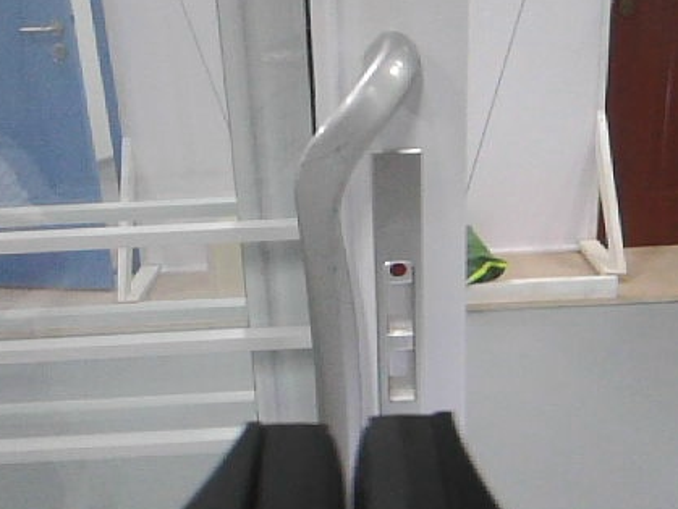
The spot at [618, 409] — depth? I need it in meters.
2.09 metres
Is it more than 0.3 metres from the camera to the spot at [107, 227]?
yes
The spot at [306, 210] and the spot at [526, 453]: which of them is farther from the lens?
the spot at [526, 453]
How far does the spot at [306, 210] sit from the spot at [618, 409]? I need it in meters.
1.89 metres
How far into the scene is the spot at [652, 411], counting from the camera? I need it in meters.
2.07 metres
